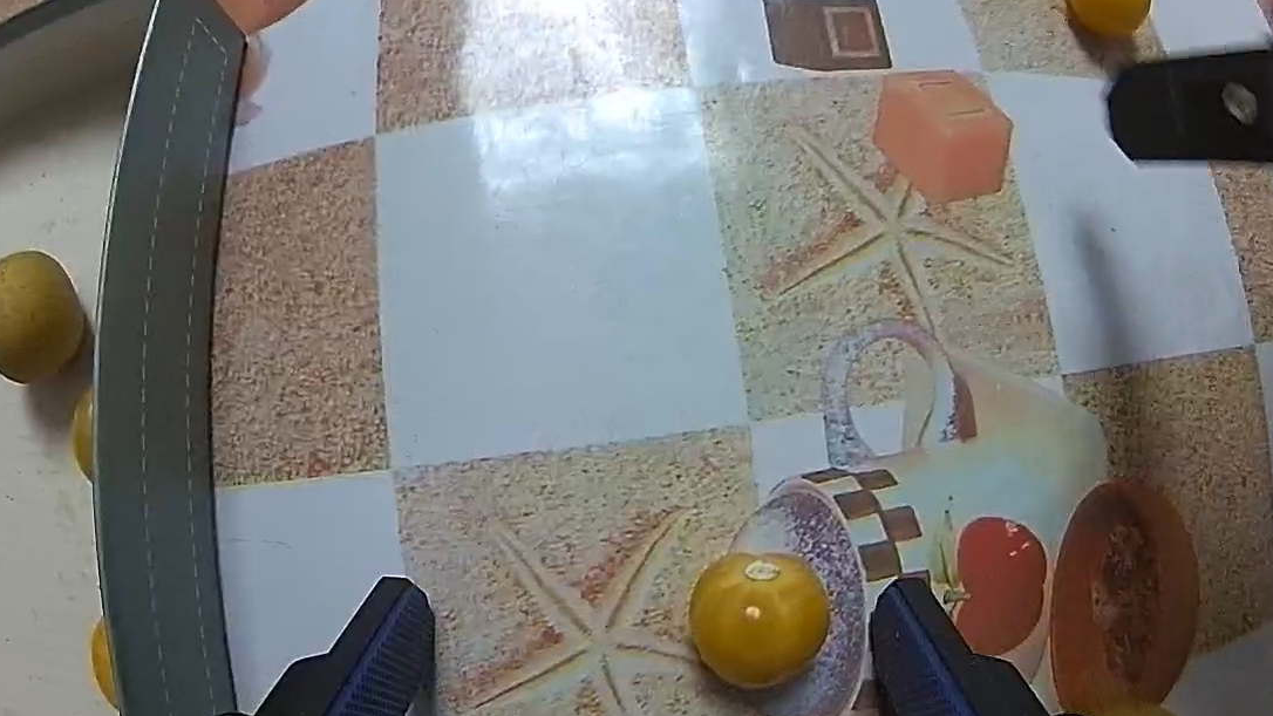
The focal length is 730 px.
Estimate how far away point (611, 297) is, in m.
0.126
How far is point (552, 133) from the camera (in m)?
0.131
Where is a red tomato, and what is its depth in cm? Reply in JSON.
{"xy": [999, 554], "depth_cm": 12.1}
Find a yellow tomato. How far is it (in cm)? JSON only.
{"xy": [758, 607], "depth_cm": 10.3}
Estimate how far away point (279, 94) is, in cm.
13.3
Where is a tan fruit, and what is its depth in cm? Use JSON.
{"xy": [29, 321], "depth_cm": 10.1}
